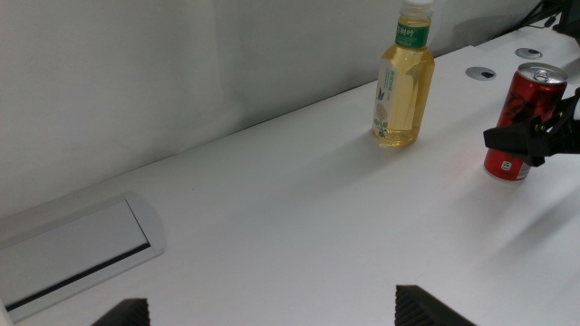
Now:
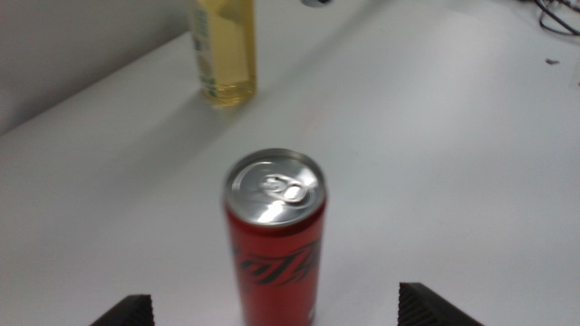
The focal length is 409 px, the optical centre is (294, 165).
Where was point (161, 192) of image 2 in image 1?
[333, 197]
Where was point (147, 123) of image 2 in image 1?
[328, 147]
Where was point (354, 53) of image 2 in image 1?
hidden
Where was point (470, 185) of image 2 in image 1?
out of view
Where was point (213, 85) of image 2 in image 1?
[384, 128]
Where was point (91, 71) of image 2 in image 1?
[290, 101]
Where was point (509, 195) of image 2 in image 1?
out of view
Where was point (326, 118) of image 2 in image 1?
[472, 171]
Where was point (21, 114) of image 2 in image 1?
[242, 123]
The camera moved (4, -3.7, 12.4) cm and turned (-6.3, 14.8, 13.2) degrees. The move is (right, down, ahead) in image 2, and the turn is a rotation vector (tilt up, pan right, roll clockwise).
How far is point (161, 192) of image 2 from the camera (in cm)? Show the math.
Same point in image 1: (333, 197)
Lens distortion: small
Corrected for the turn = (333, 197) rotated by (6.3, -14.8, -13.2) degrees = (229, 155)
Shift in x = 229 - 161 = 68 px
Pixels from centre = 229 - 294 = -65 px
Depth = (focal length × move right - pixels from centre × move ahead) / shift = (409 × 4 - (-65) × 12.4) / 68 = (1636 - (-806)) / 68 = 2442 / 68 = 35.9 cm
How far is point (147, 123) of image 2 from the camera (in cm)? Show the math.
Same point in image 1: (328, 147)
Lens distortion: small
Corrected for the turn = (328, 147) rotated by (6.3, -14.8, -13.2) degrees = (212, 106)
Shift in x = 212 - 147 = 65 px
Pixels from centre = 212 - 294 = -82 px
Depth = (focal length × move right - pixels from centre × move ahead) / shift = (409 × 4 - (-82) × 12.4) / 65 = (1636 - (-1016.8)) / 65 = 2652.8 / 65 = 40.8 cm
